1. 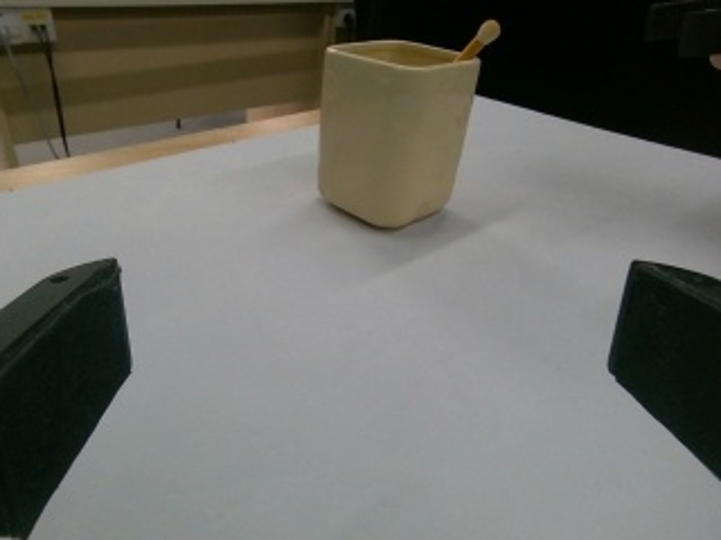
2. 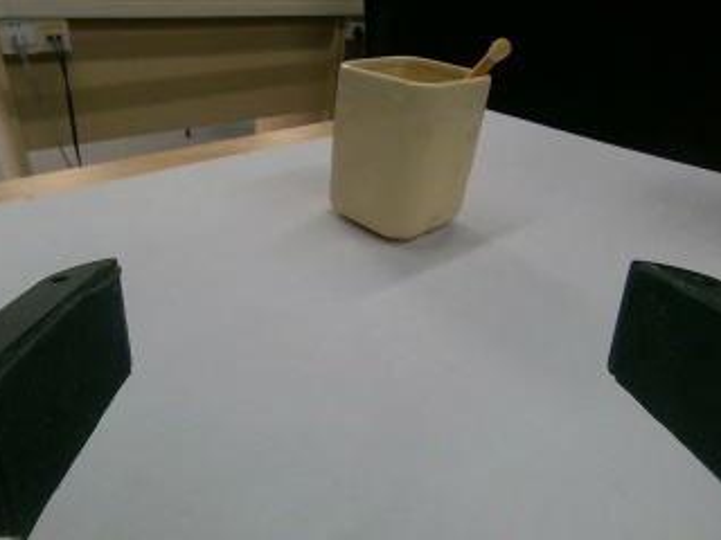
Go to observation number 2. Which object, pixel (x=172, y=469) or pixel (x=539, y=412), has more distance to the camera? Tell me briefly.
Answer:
As for pixel (x=172, y=469) and pixel (x=539, y=412), the farther away is pixel (x=539, y=412).
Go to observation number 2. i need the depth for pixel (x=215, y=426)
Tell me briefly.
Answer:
In camera coordinates, pixel (x=215, y=426) has a depth of 206 millimeters.
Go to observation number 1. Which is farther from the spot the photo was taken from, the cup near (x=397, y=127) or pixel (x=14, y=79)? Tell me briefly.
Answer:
Of the pair the cup near (x=397, y=127) and pixel (x=14, y=79), the one farther out is pixel (x=14, y=79).
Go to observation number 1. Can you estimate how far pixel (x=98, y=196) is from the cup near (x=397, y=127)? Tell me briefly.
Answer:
As the crow flies, the cup near (x=397, y=127) to pixel (x=98, y=196) is 231 millimeters.
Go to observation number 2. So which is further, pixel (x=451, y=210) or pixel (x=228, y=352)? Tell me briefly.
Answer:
When pixel (x=451, y=210) and pixel (x=228, y=352) are compared by camera distance, the farther is pixel (x=451, y=210).
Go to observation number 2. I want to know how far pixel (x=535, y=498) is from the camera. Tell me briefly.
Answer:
Relative to the camera, pixel (x=535, y=498) sits at a depth of 197 millimeters.
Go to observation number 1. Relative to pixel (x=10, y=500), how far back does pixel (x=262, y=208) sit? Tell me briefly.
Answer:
Along the optical axis, pixel (x=262, y=208) is offset behind pixel (x=10, y=500) by 308 millimeters.
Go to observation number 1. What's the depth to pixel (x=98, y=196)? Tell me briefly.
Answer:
The estimated depth of pixel (x=98, y=196) from the camera is 356 millimeters.
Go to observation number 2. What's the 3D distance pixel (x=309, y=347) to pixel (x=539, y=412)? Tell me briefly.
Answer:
The 3D distance between pixel (x=309, y=347) and pixel (x=539, y=412) comes to 114 millimeters.
